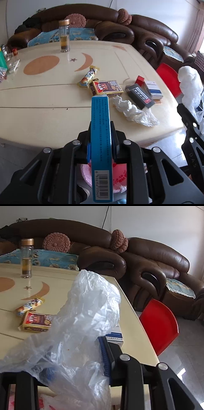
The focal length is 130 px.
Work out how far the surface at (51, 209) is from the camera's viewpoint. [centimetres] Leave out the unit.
147.9
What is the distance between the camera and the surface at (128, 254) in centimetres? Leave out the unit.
161.3
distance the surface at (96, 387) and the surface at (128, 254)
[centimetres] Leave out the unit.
176.2
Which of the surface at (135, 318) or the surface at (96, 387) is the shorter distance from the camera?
surface at (96, 387)
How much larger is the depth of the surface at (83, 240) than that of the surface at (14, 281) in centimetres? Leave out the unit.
108.0
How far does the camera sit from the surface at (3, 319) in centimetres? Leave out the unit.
28.6
